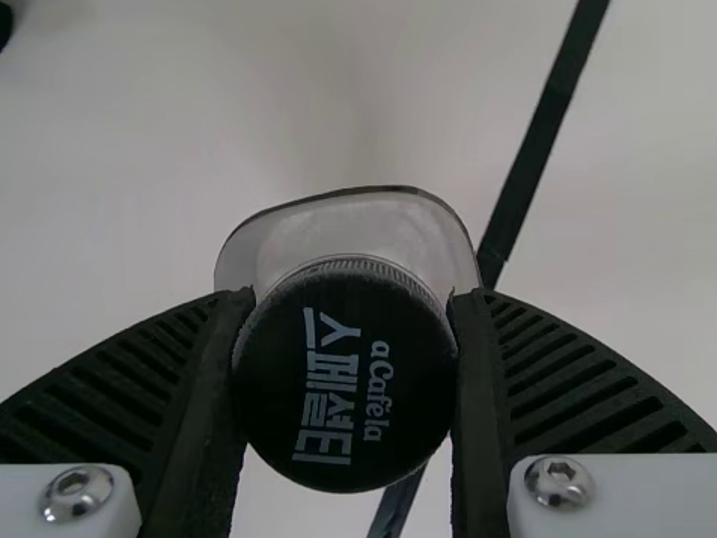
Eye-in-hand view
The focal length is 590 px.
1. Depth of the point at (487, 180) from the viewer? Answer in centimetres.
That's 34.2 centimetres.
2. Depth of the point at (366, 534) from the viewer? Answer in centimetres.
That's 33.4 centimetres.
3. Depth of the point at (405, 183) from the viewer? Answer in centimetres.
That's 33.9 centimetres.
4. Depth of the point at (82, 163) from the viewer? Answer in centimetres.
That's 33.0 centimetres.
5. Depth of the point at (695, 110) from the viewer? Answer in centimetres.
That's 35.0 centimetres.
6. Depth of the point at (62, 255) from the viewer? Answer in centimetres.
That's 32.8 centimetres.
